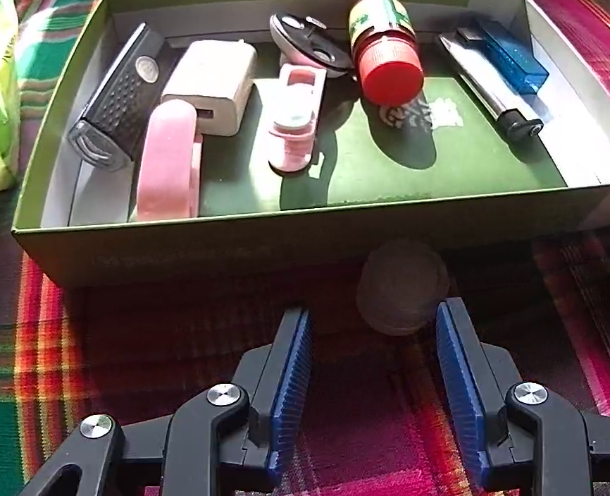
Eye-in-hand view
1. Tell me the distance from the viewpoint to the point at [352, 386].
12.9 centimetres
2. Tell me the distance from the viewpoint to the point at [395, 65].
16.6 centimetres
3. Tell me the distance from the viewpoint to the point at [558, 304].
14.4 centimetres
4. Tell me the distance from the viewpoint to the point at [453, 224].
13.2 centimetres
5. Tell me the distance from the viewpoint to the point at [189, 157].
13.9 centimetres
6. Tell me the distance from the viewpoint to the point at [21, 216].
11.2 centimetres
